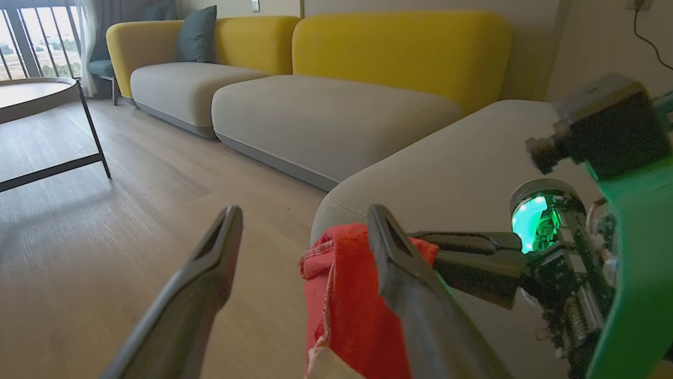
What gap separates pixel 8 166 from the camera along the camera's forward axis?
4.797ft

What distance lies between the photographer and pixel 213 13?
216.8 cm

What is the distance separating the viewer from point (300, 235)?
3.465 ft

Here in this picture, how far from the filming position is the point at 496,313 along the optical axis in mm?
436

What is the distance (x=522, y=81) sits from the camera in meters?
1.35

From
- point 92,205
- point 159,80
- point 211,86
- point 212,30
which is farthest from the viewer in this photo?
point 212,30

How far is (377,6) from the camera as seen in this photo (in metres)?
1.63

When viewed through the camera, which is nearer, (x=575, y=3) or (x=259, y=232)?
(x=259, y=232)

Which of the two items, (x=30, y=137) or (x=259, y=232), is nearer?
(x=259, y=232)

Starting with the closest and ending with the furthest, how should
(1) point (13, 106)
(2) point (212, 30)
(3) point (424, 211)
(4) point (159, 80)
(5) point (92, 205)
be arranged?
(3) point (424, 211), (1) point (13, 106), (5) point (92, 205), (4) point (159, 80), (2) point (212, 30)

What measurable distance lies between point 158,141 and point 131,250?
40.30 inches

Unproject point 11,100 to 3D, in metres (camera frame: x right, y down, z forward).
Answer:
(-1.021, -0.278, 0.882)

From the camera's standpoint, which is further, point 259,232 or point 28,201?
point 28,201

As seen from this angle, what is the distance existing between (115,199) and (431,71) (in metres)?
1.41

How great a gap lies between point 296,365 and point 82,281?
0.68 m

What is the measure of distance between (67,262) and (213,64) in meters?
1.57

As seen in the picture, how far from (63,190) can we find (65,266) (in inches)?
22.94

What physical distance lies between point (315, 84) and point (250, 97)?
296 millimetres

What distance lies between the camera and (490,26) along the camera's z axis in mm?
1179

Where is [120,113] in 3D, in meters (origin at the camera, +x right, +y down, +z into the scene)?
(-1.669, -0.585, 2.288)

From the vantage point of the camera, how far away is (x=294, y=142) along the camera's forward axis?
1.24 m

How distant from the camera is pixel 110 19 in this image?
2.57 metres

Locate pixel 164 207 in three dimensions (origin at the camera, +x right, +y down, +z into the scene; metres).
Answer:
(-0.669, 0.071, 1.187)
